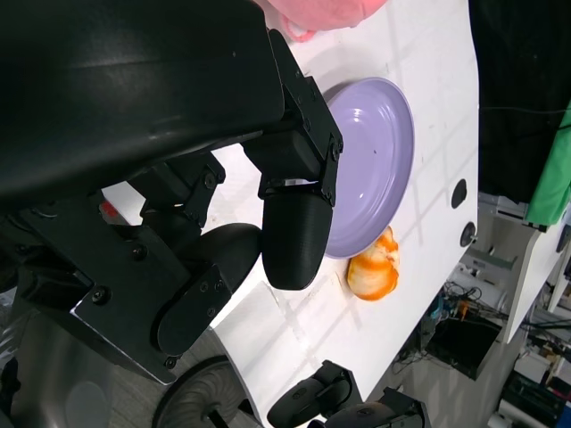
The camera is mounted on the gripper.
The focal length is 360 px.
Distance, the plate @ [380, 148] to point [207, 135]?
I'd say 38.8 cm.
closer one? the plate @ [380, 148] / point [474, 342]
The plate @ [380, 148] is closer.
Figure out whether point [207, 135] or point [305, 353] is nearer the camera.
Point [207, 135] is closest.
